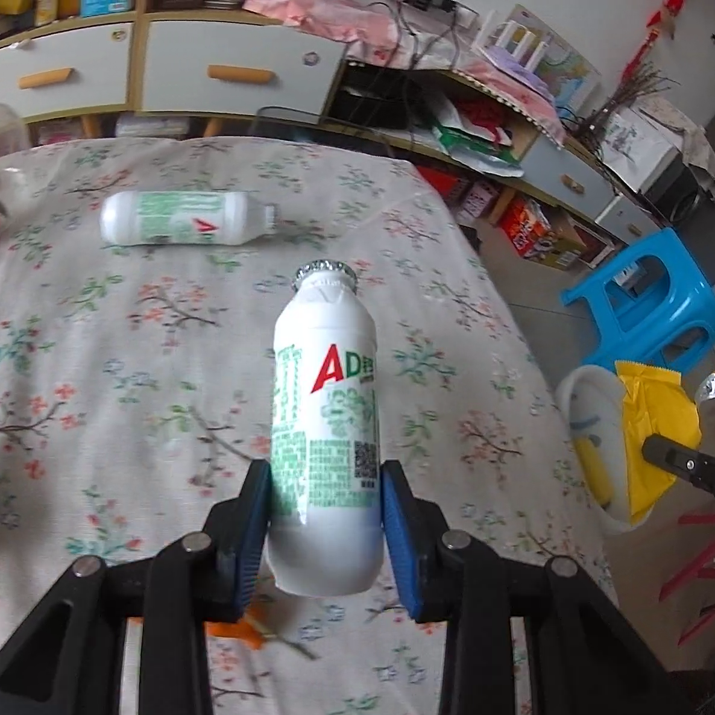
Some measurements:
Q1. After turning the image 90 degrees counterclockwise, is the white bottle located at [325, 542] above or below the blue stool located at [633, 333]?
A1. below

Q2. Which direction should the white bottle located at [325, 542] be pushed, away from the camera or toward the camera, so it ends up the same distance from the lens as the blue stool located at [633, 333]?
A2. away from the camera

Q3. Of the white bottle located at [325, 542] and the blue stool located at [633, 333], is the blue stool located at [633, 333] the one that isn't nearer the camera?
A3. yes

